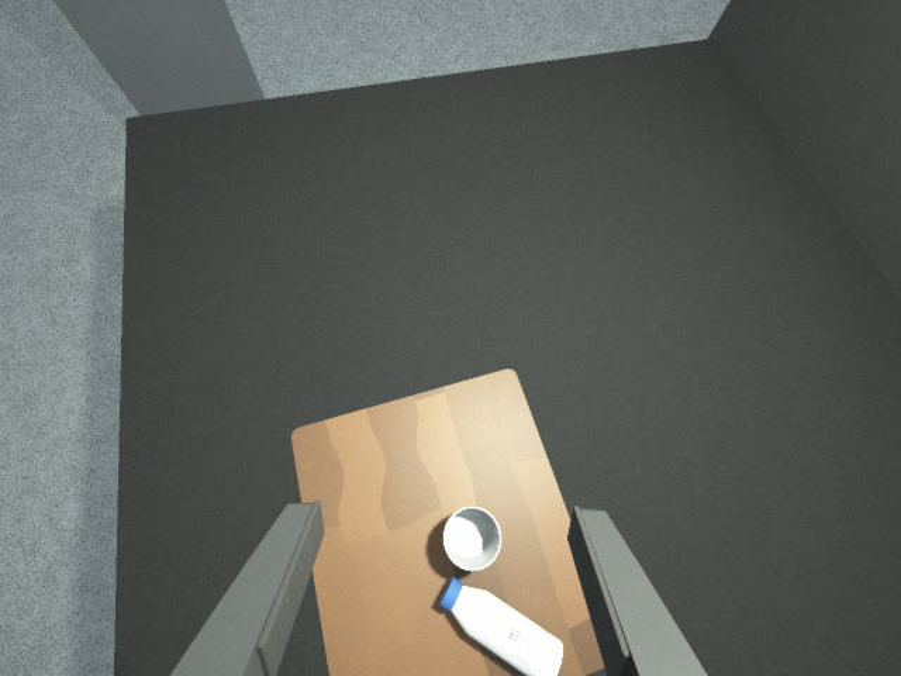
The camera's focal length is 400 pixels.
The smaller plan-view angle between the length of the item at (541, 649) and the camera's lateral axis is 31°.
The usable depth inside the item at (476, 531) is 5.7 centimeters.
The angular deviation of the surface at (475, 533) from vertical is 90°.
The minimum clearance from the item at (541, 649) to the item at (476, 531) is 1.7 centimeters.
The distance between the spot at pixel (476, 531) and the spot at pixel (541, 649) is 12.5 centimeters.
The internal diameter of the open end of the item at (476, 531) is 5.7 centimeters.
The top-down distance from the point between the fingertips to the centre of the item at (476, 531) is 5.5 centimeters.
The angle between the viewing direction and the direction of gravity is 21°.
